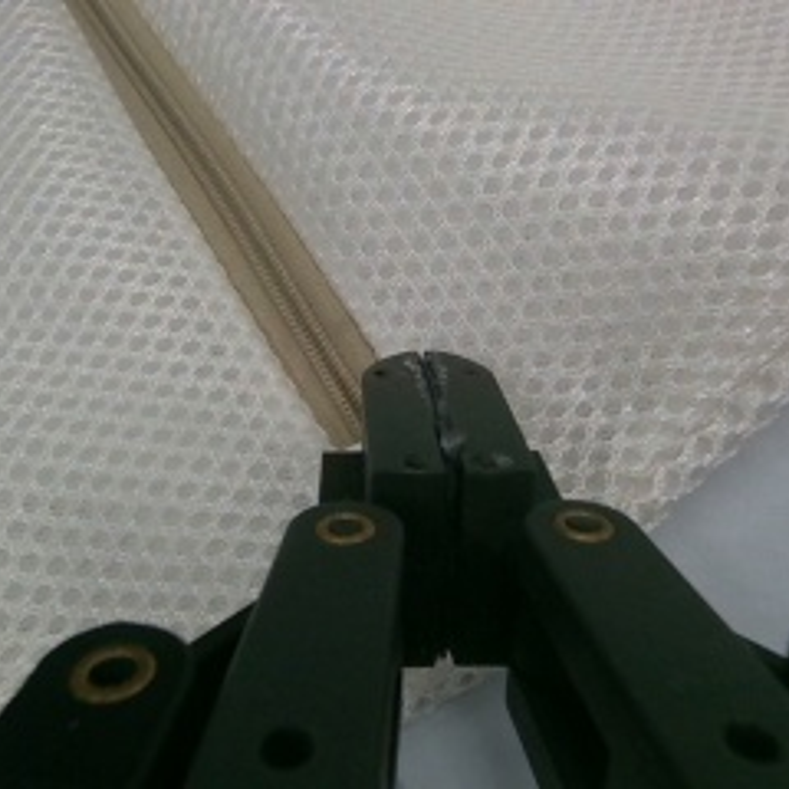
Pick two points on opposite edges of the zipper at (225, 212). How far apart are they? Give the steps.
Actual size: about 1.4 cm
Edge pixels: (200, 228), (264, 188)
Apparent size = sqrt((264 - 200)^2 + (228 - 188)^2) = 75 px
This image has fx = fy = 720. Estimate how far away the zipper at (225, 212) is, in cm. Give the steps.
Distance from the camera = focal length * actual size / apparent size = 720 * 1.4 / 75 = 13.4 cm
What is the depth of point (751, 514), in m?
0.104
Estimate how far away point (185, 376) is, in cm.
11.2
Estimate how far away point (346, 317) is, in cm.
11.6
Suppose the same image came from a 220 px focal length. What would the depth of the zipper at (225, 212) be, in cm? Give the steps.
Distance from the camera = focal length * actual size / apparent size = 220 * 1.4 / 75 = 4.1 cm
